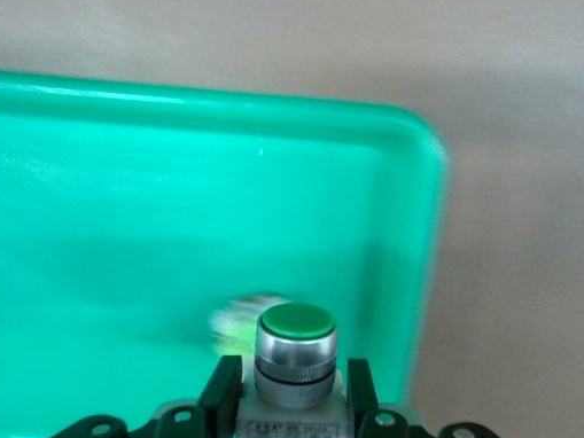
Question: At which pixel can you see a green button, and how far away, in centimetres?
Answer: (295, 383), 13.8 cm

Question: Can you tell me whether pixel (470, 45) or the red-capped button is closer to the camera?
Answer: Not visible.

